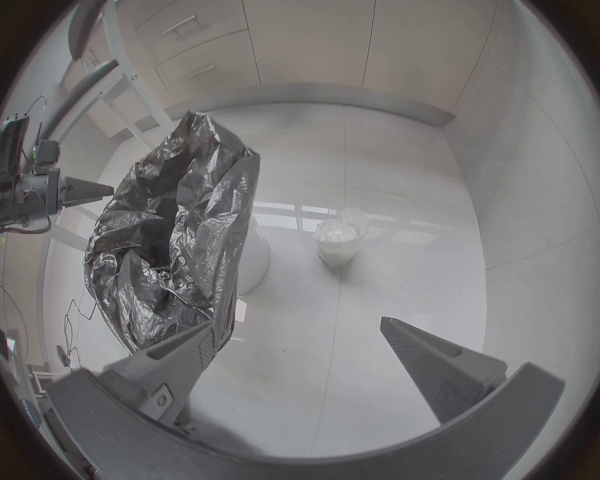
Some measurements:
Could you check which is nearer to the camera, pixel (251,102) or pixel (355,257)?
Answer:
Pixel (355,257) is closer.
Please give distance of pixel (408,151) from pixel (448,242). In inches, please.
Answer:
About 13.3 inches, straight-line.
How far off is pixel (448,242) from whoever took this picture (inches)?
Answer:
14.0 inches.
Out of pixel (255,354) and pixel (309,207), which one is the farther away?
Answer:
Pixel (309,207).
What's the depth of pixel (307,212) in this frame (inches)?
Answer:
15.8 inches, roughly.
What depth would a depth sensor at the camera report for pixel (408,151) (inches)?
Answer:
18.0 inches, roughly.
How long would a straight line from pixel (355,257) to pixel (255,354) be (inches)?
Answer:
12.5 inches or so.
